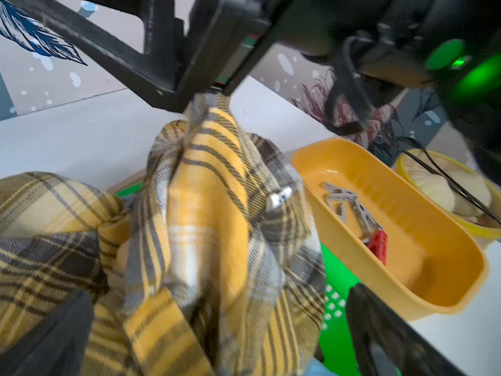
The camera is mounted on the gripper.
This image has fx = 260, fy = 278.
What's the left-right separation from the fingertips to the red clothespin at (377, 243) in inches? Round it. Answer in JSON. Positive means right.
=> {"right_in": 9}
How far forward, along the gripper's axis, is the red clothespin at (377, 243) from the tips of the jaws in inches? Round it. Answer in JSON.
=> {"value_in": 8}
What's the camera depth reading for the clothespins at (362, 214) in inches? Round it. Answer in JSON.
=> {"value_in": 16}
